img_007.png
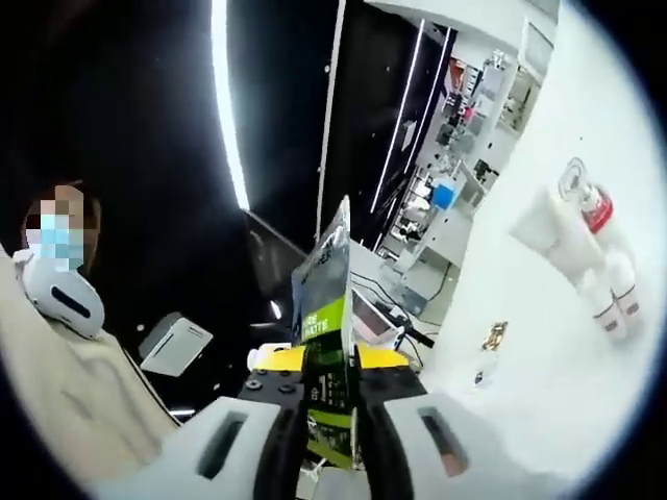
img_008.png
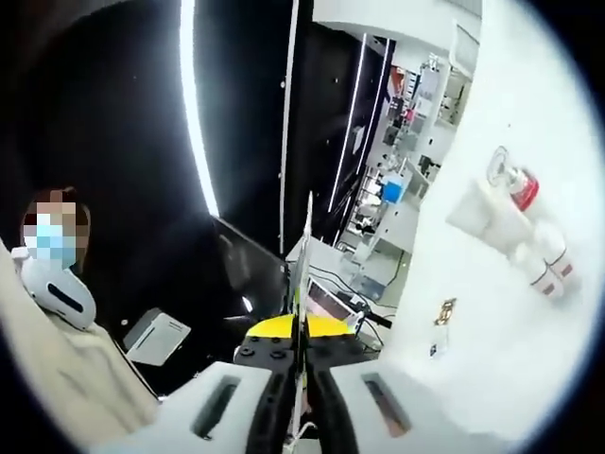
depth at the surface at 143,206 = 1.6 m
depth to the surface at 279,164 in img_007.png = 2.5 m
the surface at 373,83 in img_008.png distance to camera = 4.1 m
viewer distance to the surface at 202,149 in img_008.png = 1.7 m
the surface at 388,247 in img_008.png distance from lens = 3.5 m
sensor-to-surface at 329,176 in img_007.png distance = 3.6 m
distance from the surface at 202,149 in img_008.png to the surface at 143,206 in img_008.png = 0.9 m
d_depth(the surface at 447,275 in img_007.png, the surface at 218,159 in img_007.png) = 1.6 m
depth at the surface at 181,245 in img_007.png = 2.0 m
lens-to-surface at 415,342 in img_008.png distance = 0.4 m
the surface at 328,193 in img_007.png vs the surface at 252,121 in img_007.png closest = the surface at 252,121 in img_007.png
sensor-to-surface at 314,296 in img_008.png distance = 0.8 m
